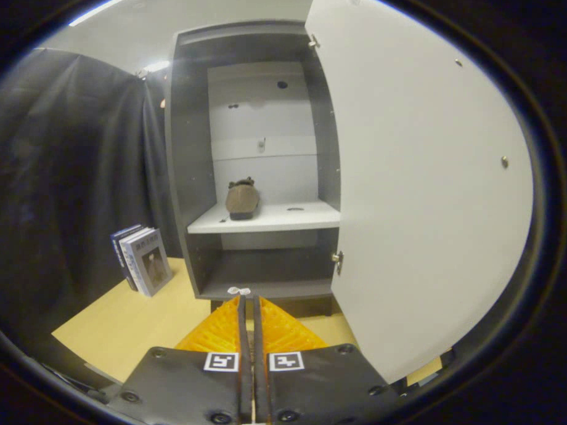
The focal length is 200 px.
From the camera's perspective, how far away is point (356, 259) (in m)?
0.343

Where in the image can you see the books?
(142,259)

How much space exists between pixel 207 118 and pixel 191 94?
0.152 m

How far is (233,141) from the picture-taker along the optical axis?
0.618m

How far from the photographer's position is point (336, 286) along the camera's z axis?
42.7cm

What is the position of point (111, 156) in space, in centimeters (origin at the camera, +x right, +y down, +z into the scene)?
(-72.7, -29.4, 60.9)

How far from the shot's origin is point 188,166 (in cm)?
42.0

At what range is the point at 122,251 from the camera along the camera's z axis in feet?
1.580

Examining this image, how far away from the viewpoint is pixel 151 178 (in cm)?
76.5

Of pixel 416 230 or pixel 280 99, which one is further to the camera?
pixel 280 99

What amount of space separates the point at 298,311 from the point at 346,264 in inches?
10.74

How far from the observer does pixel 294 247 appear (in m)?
0.730

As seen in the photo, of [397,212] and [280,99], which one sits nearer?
[397,212]

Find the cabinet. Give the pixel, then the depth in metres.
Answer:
(187, 173), 0.413 metres

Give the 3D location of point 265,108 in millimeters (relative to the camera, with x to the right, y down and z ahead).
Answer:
(-44, -402, 597)

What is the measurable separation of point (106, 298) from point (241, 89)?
1.004 m

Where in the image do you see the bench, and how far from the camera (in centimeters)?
(129,324), 37.4 centimeters

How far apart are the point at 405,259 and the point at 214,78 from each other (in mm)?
800

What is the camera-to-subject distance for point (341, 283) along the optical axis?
0.401 metres

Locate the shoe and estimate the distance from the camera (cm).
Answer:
[242, 199], 42.4 cm

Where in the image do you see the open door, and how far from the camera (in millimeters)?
[418, 191], 185 millimeters

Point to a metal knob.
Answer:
[505, 162]

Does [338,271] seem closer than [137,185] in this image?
Yes
